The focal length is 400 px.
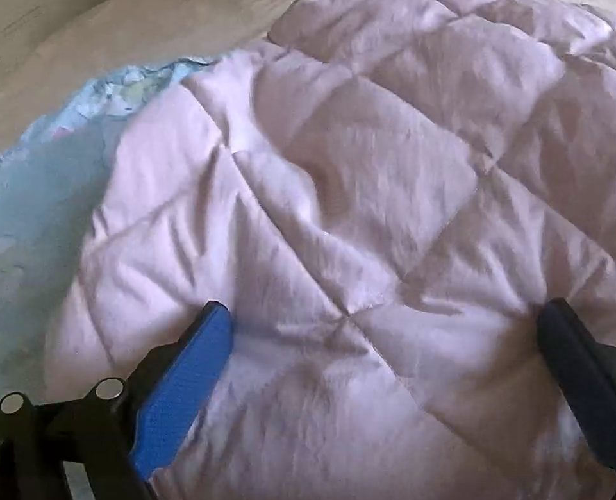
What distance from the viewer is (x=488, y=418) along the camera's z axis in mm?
87

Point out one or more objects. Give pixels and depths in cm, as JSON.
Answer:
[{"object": "pink quilted comforter", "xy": [435, 193], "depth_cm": 11.8}]

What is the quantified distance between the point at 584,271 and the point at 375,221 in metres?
0.065

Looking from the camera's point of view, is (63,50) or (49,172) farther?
(63,50)

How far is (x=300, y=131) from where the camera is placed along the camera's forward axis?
15.2cm

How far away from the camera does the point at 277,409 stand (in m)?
0.103

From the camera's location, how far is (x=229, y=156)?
149 mm

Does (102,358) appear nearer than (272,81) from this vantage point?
Yes

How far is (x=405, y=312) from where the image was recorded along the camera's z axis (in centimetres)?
10.5

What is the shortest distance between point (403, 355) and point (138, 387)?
66 millimetres

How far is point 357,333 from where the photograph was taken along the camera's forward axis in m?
0.106

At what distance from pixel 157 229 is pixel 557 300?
130 mm

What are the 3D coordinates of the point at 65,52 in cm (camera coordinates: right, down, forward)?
(-54.3, -38.4, 64.8)

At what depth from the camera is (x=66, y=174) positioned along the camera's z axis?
0.305 meters

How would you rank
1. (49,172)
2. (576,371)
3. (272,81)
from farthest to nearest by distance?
(49,172), (272,81), (576,371)

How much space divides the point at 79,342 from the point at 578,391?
0.145 meters

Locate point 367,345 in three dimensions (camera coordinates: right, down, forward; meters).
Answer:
(0.015, 0.026, 0.104)

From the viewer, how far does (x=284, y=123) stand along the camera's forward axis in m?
0.159
